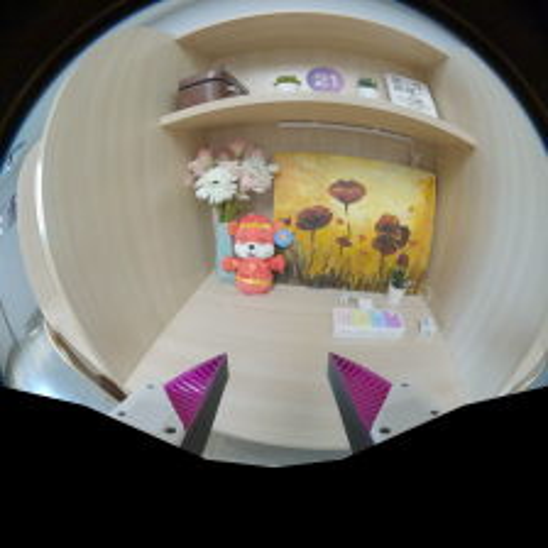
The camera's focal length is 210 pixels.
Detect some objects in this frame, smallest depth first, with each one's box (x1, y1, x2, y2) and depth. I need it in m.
1. small white box: [421, 318, 435, 335]; 0.438 m
2. white pastel box: [333, 308, 406, 338]; 0.469 m
3. artificial flower bouquet: [188, 137, 279, 223]; 0.507 m
4. small potted plant: [387, 264, 409, 303]; 0.546 m
5. yellow flower painting: [274, 152, 435, 294]; 0.567 m
6. red plush toy: [220, 213, 291, 296]; 0.591 m
7. blue vase: [215, 223, 235, 286]; 0.617 m

